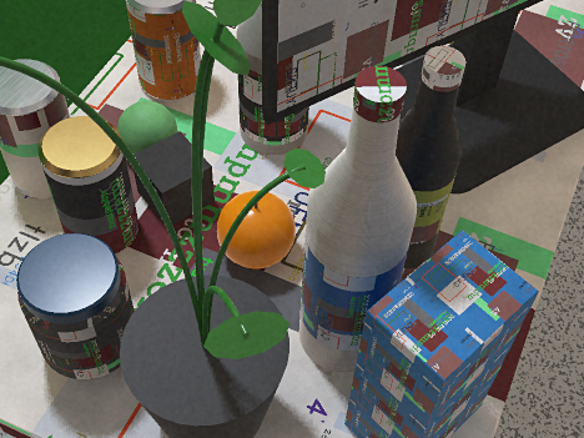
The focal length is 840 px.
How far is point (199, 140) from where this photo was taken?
1.434ft

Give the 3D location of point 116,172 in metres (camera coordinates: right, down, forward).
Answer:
(-0.142, -0.037, 0.697)

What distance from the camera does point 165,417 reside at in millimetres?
571

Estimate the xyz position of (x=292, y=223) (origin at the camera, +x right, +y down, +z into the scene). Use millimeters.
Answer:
(1, 4, 743)

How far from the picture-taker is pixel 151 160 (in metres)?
0.773

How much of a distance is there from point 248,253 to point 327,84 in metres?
0.159

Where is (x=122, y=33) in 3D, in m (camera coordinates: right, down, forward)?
(-0.292, -0.322, 1.484)

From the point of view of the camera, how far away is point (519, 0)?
30.87 inches

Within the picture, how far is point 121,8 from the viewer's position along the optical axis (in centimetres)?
144.9

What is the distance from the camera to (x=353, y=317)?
635 millimetres

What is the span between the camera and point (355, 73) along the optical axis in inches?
28.29

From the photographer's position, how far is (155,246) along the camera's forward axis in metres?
0.781

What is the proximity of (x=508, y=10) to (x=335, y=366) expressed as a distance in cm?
37.0

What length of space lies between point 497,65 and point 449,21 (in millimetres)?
146

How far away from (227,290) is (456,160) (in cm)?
20.7

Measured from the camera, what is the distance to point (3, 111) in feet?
2.338
